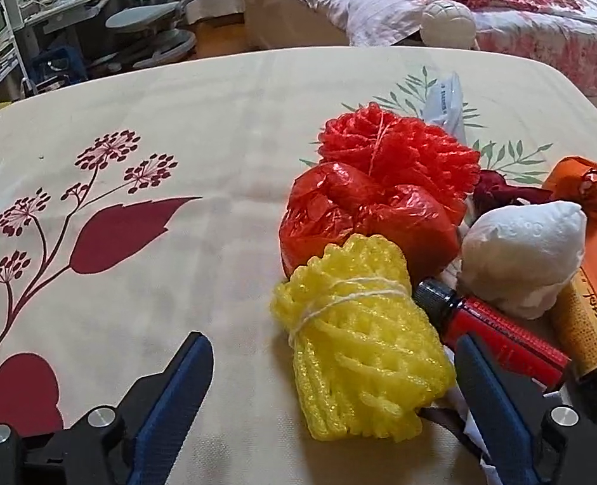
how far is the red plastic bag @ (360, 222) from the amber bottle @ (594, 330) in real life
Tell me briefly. Best guess: 107 millimetres.
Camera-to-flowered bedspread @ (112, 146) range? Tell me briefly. 284 millimetres, roughly.
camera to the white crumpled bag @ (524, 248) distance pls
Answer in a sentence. It's about 123 millimetres away.
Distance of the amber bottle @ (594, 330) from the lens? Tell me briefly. Estimated at 121 millimetres.
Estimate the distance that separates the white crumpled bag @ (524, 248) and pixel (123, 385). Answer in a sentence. I'd say 170 millimetres.
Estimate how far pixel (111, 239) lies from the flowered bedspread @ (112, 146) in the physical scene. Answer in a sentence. They're about 112 millimetres apart.
